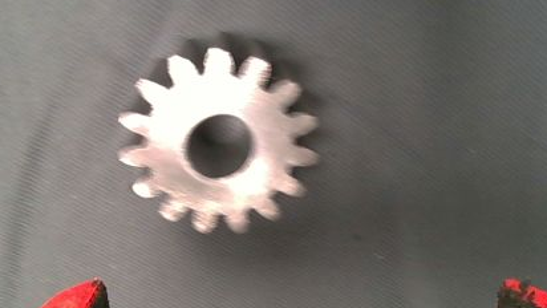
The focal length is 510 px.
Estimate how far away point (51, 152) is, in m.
0.133
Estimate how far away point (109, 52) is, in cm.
12.4
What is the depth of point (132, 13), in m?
0.121
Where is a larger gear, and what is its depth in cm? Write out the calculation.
Pixel: (197, 97)
Opposite edges: (218, 48), (218, 218)
Apparent size = 218 - 48 = 170 px
Actual size ≈ 3.8 cm
Depth = focal length * actual size / apparent size = 510 * 3.8 / 170 = 11.4 cm
